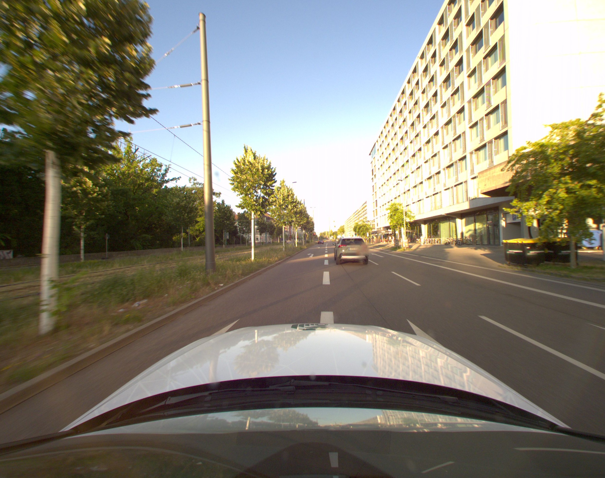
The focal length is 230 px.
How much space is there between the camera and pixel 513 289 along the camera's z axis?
654 cm

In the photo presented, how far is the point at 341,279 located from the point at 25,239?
2959 cm

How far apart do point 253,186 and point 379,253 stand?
14072 mm

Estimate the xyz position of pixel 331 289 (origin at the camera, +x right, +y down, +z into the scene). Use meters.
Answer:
(0.74, 1.53, 6.73)

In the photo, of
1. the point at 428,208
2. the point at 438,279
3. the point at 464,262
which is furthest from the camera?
the point at 428,208

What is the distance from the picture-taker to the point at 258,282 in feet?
26.3

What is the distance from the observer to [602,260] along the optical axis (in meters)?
10.6

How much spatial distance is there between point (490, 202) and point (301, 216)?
865 inches

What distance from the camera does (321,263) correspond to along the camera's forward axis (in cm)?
1368

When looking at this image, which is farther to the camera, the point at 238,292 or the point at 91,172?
the point at 238,292

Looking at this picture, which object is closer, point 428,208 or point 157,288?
point 157,288

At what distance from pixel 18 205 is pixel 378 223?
77277mm

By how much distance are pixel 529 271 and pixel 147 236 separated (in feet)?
136

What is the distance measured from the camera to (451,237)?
3080 cm

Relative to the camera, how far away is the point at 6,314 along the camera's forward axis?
12.1 ft

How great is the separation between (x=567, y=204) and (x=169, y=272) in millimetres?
14516

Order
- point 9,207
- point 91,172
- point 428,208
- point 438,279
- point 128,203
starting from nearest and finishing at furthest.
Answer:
point 91,172 → point 438,279 → point 9,207 → point 128,203 → point 428,208

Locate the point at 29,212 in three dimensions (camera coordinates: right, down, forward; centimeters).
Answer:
(-2592, -233, 2118)

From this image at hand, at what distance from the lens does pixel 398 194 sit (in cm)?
5023

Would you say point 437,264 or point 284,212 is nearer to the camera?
point 437,264

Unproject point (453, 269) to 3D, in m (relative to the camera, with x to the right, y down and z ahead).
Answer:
(6.94, 1.48, 10.74)

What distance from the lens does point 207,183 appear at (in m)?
8.48

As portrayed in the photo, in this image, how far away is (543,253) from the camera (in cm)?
1037
